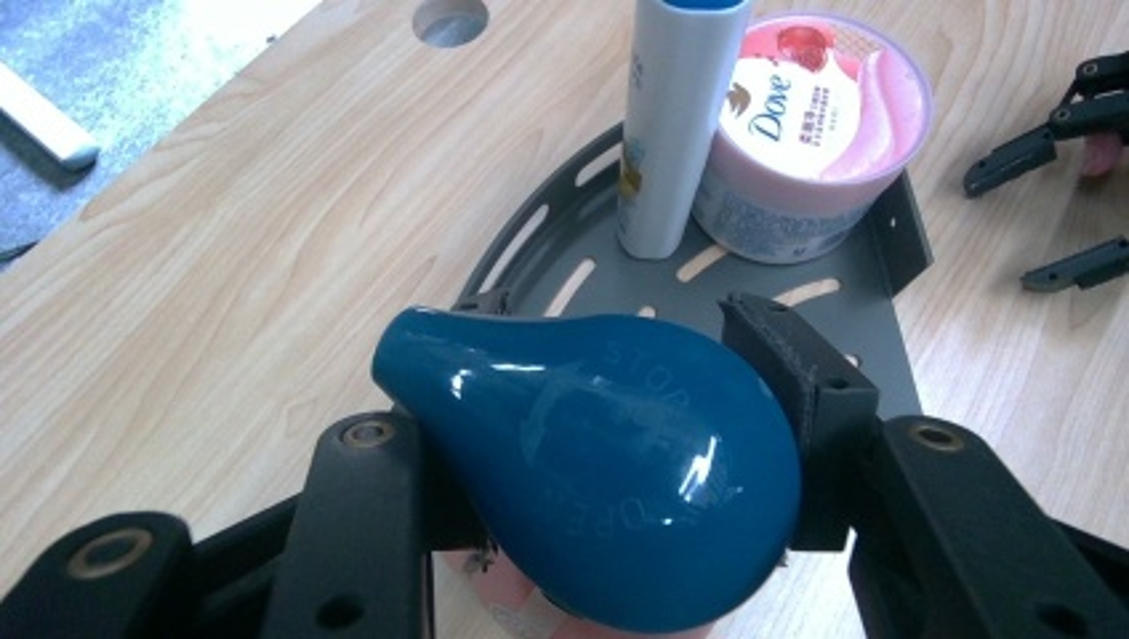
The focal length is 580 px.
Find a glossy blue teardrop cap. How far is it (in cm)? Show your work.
Position in the image: (605, 424)
Edges: (522, 319), (737, 603)
Apparent span = √((737 − 522)² + (603 − 319)²) = 356 px
Physical span ≈ 4.7 cm
Depth = focal length × physical span ÷ apparent span = 580 × 4.7 ÷ 356 = 7.7 cm
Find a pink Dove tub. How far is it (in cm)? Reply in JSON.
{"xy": [829, 102], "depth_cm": 24.4}
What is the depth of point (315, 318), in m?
0.294
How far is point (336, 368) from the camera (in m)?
0.283
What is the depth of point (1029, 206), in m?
0.303
